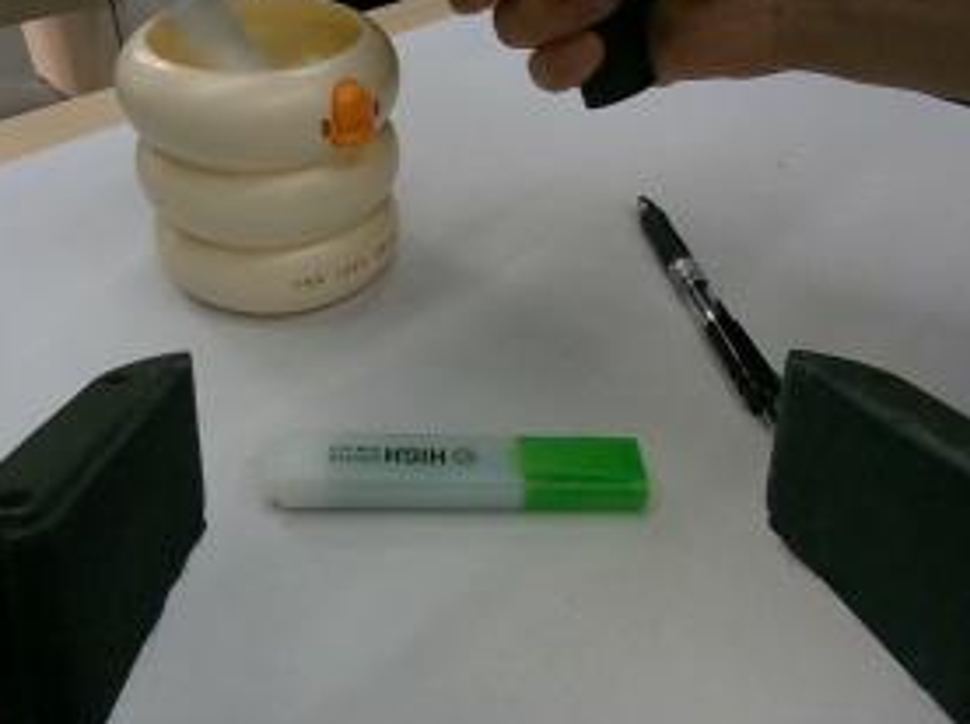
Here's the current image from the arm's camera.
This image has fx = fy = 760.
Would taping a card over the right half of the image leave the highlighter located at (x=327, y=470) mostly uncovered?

Yes.

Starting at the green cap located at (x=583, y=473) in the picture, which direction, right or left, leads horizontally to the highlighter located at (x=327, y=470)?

Left.

